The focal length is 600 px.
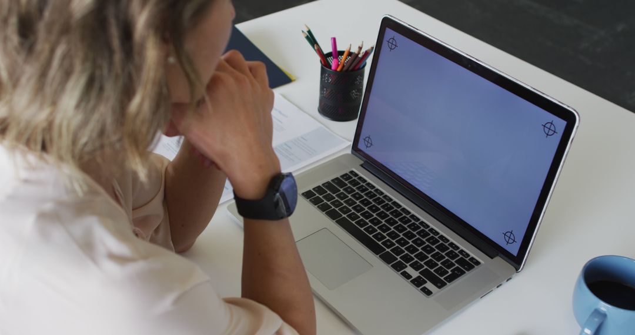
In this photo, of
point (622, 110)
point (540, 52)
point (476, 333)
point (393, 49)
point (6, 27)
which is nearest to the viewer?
point (6, 27)

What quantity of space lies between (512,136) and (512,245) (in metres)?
0.17

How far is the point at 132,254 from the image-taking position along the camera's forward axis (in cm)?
57

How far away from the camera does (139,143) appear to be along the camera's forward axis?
0.56 meters

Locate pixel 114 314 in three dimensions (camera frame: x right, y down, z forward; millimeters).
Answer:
(-187, 136, 551)

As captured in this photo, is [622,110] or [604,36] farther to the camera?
[604,36]

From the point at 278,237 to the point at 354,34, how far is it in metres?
0.86

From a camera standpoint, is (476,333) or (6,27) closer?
(6,27)

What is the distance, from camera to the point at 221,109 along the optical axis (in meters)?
0.75

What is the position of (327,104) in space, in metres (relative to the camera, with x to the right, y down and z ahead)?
(0.02, -0.13, 1.24)

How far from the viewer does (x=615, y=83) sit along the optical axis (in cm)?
278

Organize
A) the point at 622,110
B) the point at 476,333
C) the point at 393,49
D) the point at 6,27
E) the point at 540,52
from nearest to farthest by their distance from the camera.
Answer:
the point at 6,27
the point at 476,333
the point at 393,49
the point at 622,110
the point at 540,52

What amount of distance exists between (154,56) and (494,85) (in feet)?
1.82

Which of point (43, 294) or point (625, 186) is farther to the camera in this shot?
point (625, 186)

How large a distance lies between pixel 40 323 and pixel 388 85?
26.6 inches

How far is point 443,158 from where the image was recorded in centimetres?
98

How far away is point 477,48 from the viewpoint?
1458 mm

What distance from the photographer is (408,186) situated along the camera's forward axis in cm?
104

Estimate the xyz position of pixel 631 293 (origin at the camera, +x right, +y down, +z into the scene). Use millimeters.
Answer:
(431, 173, 817)

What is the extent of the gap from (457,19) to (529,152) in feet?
8.35

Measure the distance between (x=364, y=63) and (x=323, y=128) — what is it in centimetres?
16

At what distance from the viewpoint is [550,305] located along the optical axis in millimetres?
856

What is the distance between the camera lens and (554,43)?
3.04 metres
